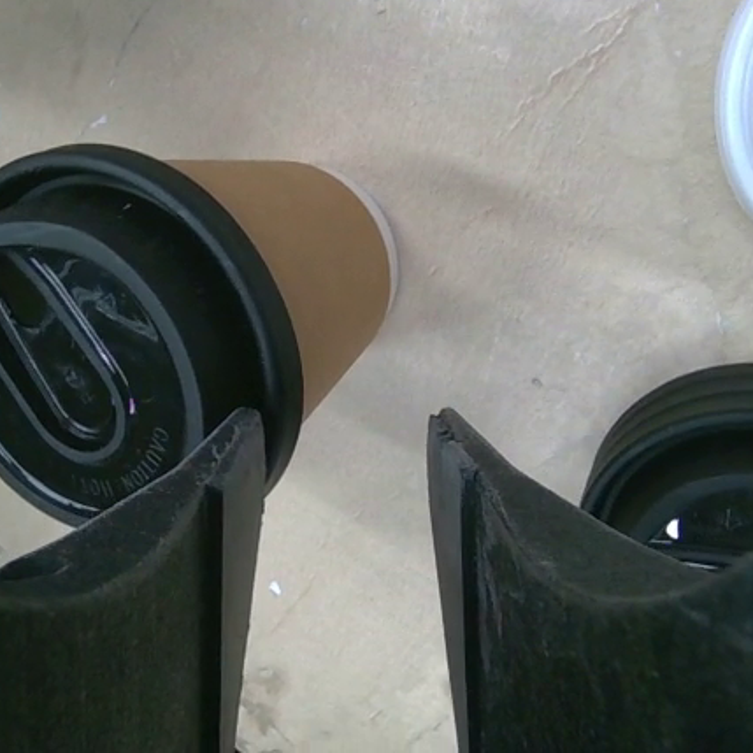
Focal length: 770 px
Q: The black lid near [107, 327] never gets reached by a sideways scan starting at the image centre if the scan goes which way, left or right?
A: right
Q: Listing them right to left as the camera sees them, which should I name first, the black lid or the brown paper coffee cup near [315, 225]?
A: the brown paper coffee cup
